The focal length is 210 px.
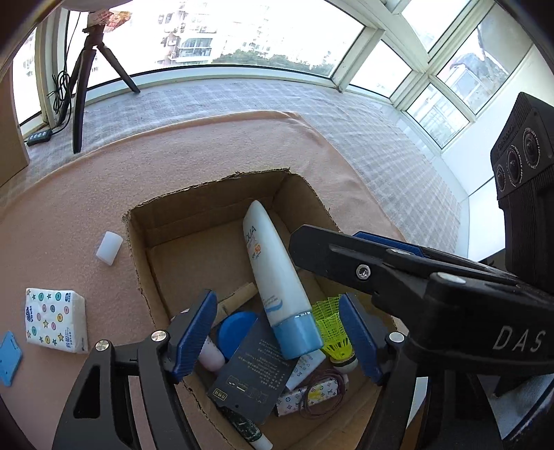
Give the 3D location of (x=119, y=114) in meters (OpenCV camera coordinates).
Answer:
(-0.271, -0.209, 0.242)

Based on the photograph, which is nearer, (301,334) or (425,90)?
(301,334)

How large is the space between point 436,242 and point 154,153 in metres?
0.58

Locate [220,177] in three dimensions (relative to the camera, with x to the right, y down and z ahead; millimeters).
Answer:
(-72, -73, 251)

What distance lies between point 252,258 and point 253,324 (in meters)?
0.06

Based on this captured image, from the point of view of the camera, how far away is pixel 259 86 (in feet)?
1.41

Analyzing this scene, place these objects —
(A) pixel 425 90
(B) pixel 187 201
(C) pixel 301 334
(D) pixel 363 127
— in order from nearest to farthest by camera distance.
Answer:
(C) pixel 301 334 < (B) pixel 187 201 < (D) pixel 363 127 < (A) pixel 425 90

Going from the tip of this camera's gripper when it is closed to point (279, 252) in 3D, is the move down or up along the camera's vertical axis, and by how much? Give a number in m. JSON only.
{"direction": "up", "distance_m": 0.021}

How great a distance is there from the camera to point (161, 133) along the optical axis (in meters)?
0.25

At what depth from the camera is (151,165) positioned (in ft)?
0.72

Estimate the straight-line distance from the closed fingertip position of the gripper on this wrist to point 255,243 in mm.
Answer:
68

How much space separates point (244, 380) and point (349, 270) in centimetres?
12.8

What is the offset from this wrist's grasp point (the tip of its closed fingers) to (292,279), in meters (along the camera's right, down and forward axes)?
(0.011, -0.001, 0.033)

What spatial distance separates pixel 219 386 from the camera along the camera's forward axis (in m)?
0.13

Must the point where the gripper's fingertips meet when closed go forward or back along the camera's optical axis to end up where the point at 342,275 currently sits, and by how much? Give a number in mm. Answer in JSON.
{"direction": "back", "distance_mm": 58}

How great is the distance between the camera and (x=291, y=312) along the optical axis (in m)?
0.15

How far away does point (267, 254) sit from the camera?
17.6 centimetres

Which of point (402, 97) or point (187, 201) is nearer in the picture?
point (187, 201)

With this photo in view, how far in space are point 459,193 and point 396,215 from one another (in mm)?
841

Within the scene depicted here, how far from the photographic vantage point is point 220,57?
1.214ft

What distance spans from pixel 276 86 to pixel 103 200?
49.7 centimetres

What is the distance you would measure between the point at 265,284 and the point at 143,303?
0.371ft

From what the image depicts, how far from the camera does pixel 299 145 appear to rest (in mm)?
347

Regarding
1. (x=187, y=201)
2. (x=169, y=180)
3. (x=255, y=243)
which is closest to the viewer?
(x=187, y=201)

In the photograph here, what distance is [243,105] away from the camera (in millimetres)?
359

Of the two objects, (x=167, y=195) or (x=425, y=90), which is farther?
(x=425, y=90)

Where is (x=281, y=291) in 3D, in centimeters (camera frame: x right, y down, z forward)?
(0.2, 4.2, 15.7)
